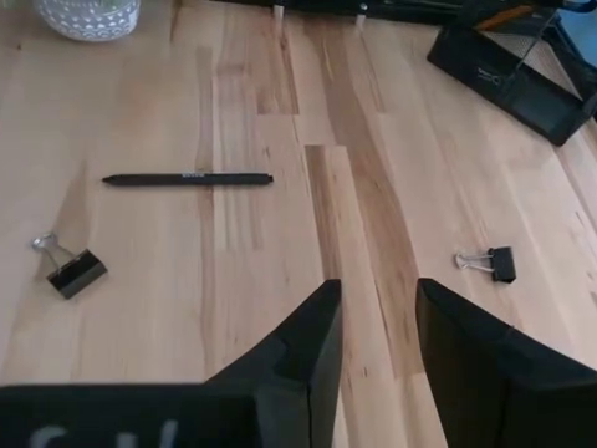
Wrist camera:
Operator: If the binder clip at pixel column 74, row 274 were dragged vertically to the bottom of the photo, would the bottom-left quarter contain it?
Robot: yes
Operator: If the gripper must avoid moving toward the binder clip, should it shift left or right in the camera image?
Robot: right
